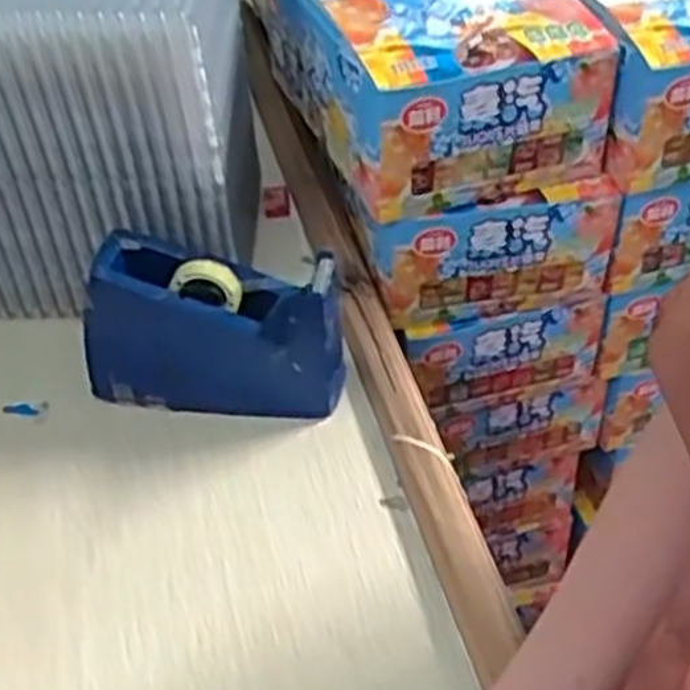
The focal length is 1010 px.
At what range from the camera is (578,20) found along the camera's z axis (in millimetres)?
580

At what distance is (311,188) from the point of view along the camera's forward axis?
69.8 cm

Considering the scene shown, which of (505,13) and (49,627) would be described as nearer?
(49,627)

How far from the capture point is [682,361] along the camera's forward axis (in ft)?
1.109

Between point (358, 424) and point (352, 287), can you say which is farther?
point (352, 287)

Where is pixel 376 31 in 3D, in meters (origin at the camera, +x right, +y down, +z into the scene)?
(0.018, -0.176, 0.570)

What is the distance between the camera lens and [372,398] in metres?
0.573

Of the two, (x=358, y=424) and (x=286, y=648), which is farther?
(x=358, y=424)

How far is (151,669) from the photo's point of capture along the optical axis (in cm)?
46.3

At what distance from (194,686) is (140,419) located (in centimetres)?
17.1

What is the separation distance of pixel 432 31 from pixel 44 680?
38.8 cm

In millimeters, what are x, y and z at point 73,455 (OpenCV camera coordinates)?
(-144, 60, 560)

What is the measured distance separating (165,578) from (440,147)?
0.901ft

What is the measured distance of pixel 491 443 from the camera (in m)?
0.762

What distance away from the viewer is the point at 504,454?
2.546 ft

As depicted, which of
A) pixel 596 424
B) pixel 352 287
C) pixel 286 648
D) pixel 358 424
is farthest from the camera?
pixel 596 424

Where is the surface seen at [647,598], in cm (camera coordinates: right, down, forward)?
(11.6, 9.7, 37.5)

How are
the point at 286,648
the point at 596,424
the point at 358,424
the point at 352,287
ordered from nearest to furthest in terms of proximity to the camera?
the point at 286,648 → the point at 358,424 → the point at 352,287 → the point at 596,424

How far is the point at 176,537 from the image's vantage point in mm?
518

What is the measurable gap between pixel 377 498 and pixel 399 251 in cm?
16.0

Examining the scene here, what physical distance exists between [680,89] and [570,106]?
63mm

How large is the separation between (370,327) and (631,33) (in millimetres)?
229

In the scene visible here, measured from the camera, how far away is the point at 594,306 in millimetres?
684
